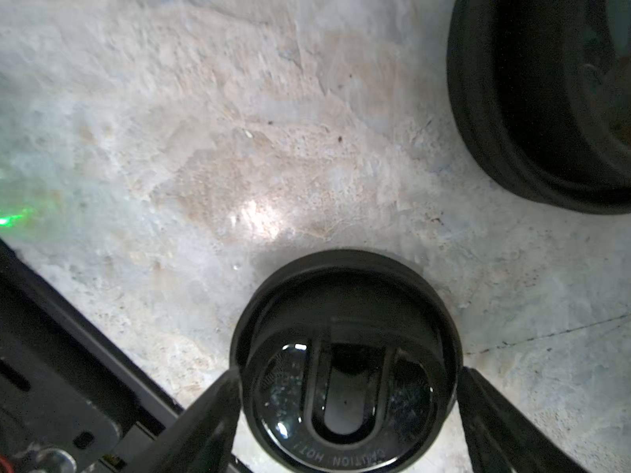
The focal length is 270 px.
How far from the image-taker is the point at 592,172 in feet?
0.184

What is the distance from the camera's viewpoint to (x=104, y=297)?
115 millimetres

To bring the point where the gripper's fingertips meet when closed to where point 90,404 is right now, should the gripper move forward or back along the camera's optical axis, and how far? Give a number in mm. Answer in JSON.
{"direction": "forward", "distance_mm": 21}

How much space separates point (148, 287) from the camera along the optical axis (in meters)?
0.112

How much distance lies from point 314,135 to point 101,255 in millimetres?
90

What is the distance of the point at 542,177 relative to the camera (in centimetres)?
6.4

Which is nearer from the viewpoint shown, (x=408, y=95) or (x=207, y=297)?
(x=408, y=95)

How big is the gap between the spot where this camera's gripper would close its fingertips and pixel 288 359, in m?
0.025

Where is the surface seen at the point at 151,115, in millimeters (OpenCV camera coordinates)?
(-53, -37, 94)

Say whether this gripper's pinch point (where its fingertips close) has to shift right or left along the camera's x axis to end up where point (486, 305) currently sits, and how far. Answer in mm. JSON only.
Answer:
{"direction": "right", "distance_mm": 54}

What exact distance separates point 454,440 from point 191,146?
0.508 ft

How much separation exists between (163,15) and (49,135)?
5.4cm

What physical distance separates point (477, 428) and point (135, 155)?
0.143 meters

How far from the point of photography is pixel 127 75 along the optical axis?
0.092 metres

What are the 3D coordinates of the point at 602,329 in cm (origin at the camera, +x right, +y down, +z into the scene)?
(11.2, 3.4, 9.1)

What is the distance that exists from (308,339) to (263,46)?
3.34 inches

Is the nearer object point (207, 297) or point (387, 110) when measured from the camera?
point (387, 110)

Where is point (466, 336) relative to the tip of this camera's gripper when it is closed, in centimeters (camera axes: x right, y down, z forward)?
(4.9, -1.2, 0.5)

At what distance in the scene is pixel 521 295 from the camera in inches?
3.63

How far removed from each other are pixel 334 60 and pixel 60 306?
0.134 m

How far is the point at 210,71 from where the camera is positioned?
88 mm

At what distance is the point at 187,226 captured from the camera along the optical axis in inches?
4.04

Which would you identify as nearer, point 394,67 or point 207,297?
point 394,67

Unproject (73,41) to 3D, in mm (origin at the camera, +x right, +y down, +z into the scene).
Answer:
(-73, -56, 91)

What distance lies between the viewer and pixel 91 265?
112mm
